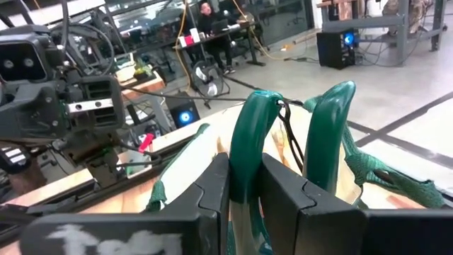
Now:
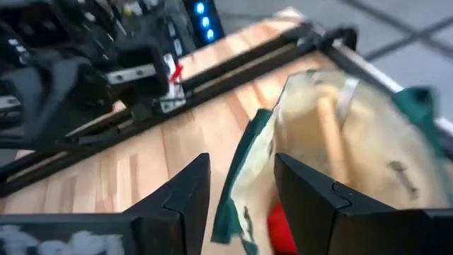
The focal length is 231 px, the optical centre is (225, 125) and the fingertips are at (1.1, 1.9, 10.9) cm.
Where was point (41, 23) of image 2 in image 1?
[21, 60]
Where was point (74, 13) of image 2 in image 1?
[53, 57]
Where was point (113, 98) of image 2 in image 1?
[69, 130]
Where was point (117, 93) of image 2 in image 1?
[75, 131]
